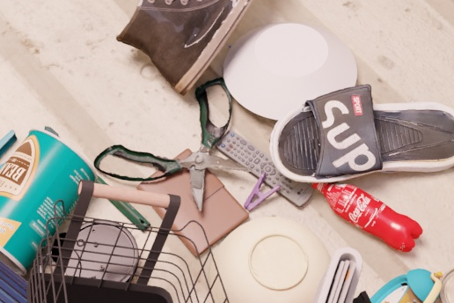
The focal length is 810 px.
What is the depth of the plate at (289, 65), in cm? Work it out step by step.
Endpoints: (232, 96), (346, 45)
Real span ≈ 16.1 cm
Span in the image = √((346 − 232)² + (96 − 45)²) = 125 px
Depth = focal length × real span / span in the image = 810 × 16.1 / 125 = 104.3 cm
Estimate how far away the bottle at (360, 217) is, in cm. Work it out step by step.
Endpoints: (313, 184), (415, 244)
Real span ≈ 14.3 cm
Span in the image = √((415 − 313)² + (244 − 184)²) = 118 px
Depth = focal length × real span / span in the image = 810 × 14.3 / 118 = 98.2 cm
